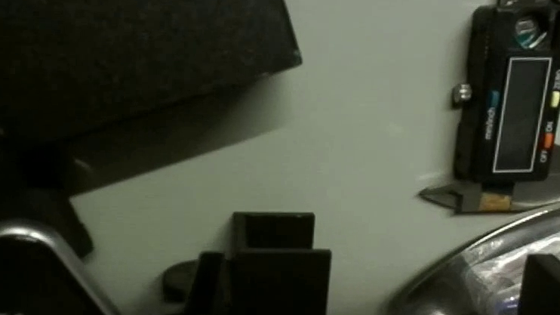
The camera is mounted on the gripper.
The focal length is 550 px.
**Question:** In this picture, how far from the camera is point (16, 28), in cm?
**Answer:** 14.0

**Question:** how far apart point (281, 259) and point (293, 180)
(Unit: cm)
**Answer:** 4.4

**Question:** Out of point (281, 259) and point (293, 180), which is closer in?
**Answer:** point (281, 259)

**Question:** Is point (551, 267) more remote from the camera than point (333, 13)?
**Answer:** No

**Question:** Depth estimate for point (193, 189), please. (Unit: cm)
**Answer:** 20.2

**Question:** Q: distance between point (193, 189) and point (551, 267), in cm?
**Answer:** 11.9

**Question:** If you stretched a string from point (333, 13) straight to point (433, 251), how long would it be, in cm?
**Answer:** 10.1

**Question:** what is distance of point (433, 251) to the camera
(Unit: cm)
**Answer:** 22.1

